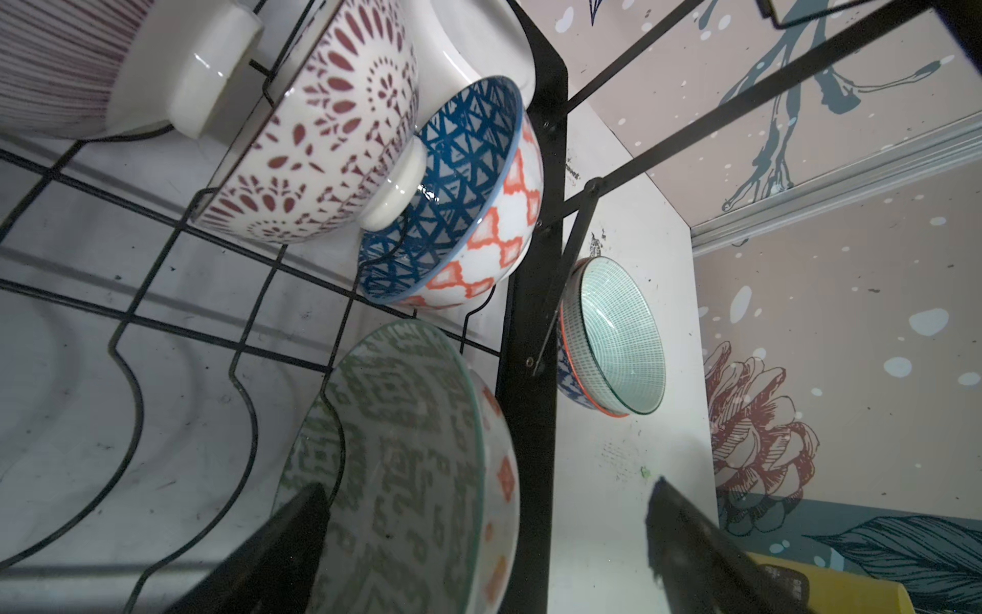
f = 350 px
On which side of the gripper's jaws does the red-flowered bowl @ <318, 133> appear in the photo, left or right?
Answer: Left.
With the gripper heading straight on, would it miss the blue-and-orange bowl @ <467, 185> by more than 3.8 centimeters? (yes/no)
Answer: Yes.
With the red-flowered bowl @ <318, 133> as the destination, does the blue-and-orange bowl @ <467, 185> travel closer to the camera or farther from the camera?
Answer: Closer.
